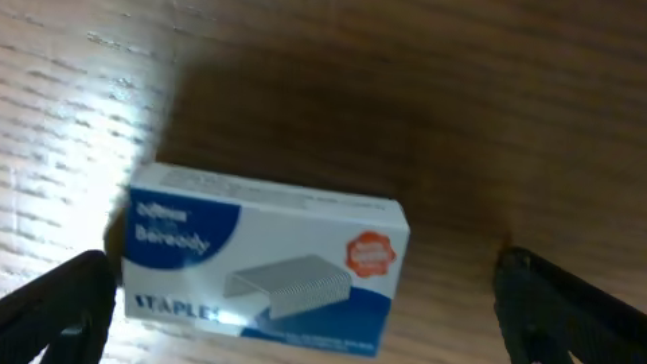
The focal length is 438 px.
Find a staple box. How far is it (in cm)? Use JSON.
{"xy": [264, 268], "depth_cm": 7.9}
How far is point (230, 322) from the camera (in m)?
0.083
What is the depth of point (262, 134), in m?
0.089
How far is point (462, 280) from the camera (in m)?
0.097
